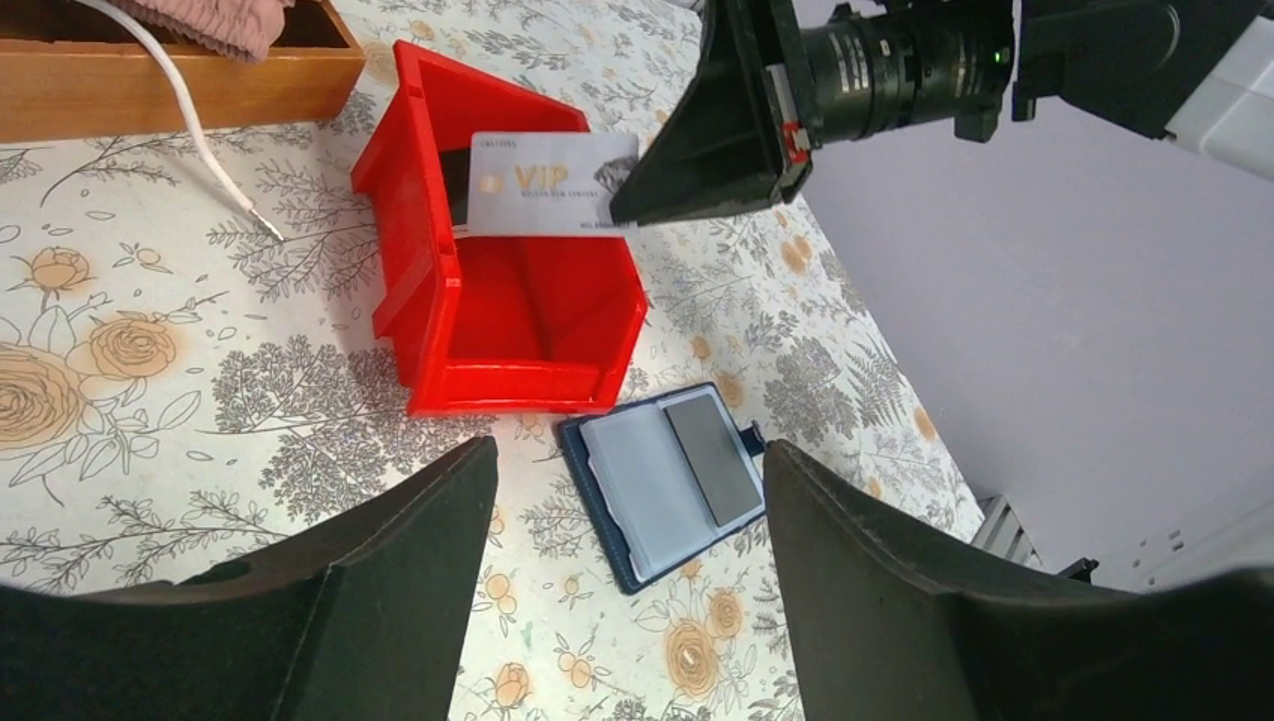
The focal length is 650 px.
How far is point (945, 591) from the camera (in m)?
0.065
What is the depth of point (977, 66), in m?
0.307
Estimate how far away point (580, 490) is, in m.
0.364
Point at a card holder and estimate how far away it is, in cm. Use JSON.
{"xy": [666, 476], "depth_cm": 40.1}
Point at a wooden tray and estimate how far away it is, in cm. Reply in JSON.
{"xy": [86, 89], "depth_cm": 25.5}
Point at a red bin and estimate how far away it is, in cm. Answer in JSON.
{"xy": [511, 314], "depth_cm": 38.7}
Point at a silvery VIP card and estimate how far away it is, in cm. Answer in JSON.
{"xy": [546, 176], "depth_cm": 32.6}
